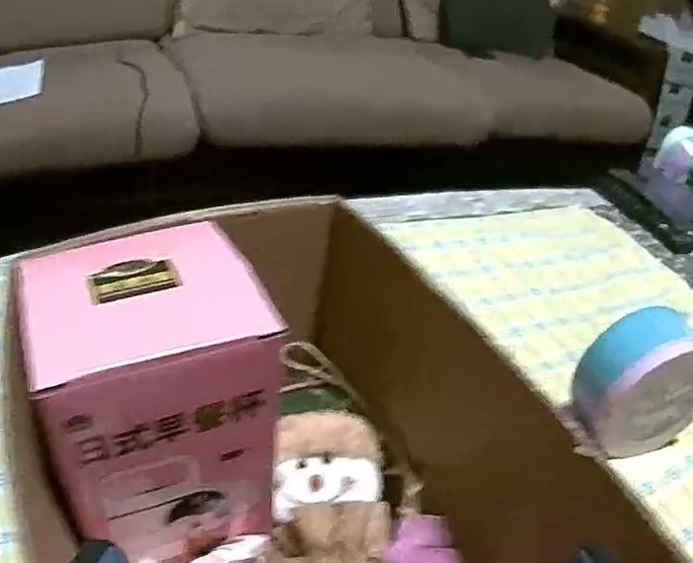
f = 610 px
Q1. how much further is the spot at (514,75) than the spot at (308,78) from the cam
Reply in plain English.
A1. Roughly 29.5cm farther from the camera.

Q2. Tell me the distance from the camera to the spot at (82,0). Reply in plain English.
A2. About 125.2cm.

Q3. Report the depth value at the spot at (124,247). Reply in plain English.
A3. It's 26.5cm away.

Q4. Give me the range from the camera to the spot at (73,3). Reply in plain English.
A4. Its depth is about 124.5cm.

Q5. Let me know the depth of the spot at (80,470). Reply in plain English.
A5. I'd say 21.4cm.

